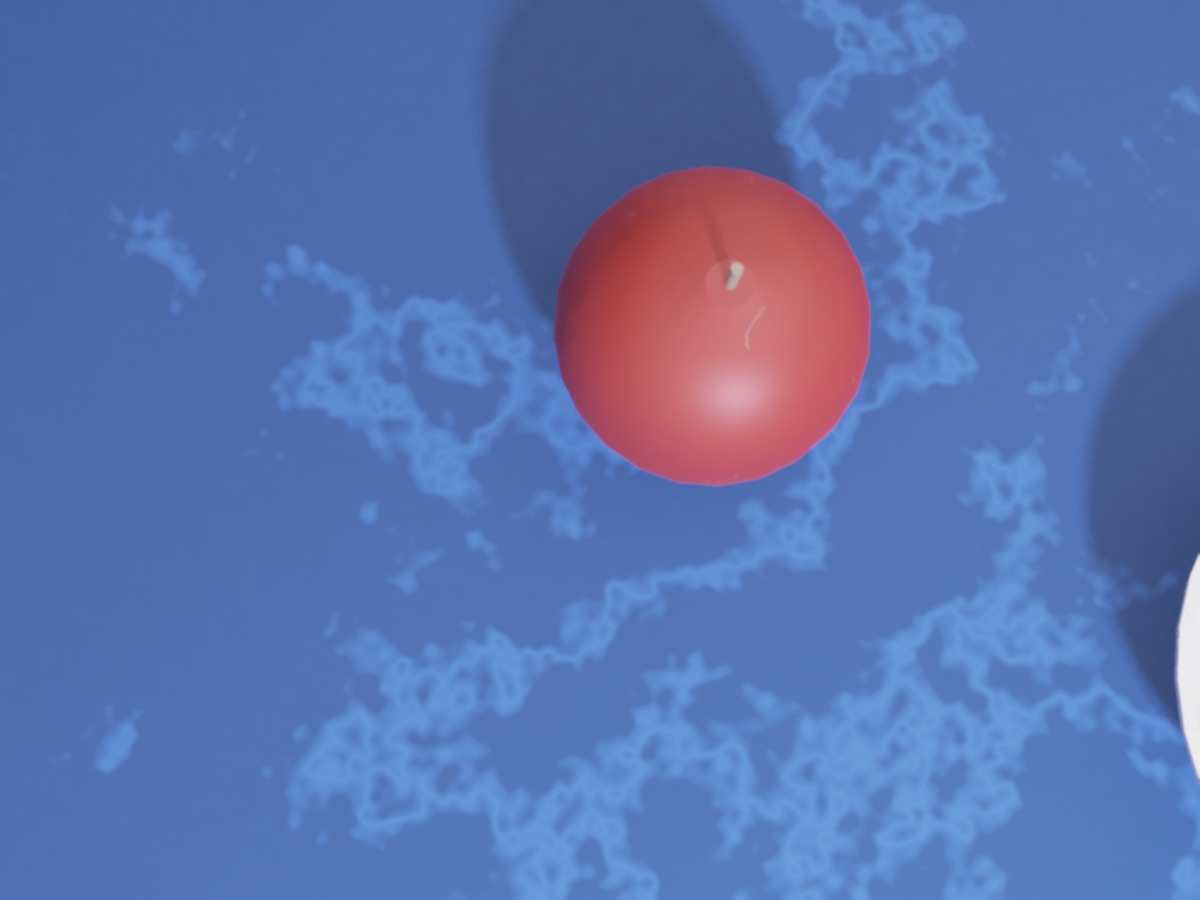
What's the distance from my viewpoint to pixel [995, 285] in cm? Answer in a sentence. It's about 35 centimetres away.
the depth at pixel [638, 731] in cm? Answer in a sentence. The camera is 33 centimetres from pixel [638, 731].
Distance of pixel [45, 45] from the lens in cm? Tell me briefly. Maybe 36 centimetres.
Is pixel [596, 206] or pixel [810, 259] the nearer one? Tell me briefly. Pixel [810, 259], it seems.
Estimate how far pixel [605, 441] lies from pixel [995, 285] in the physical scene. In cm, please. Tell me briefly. Roughly 12 centimetres in a straight line.
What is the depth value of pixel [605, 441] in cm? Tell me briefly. Approximately 31 centimetres.
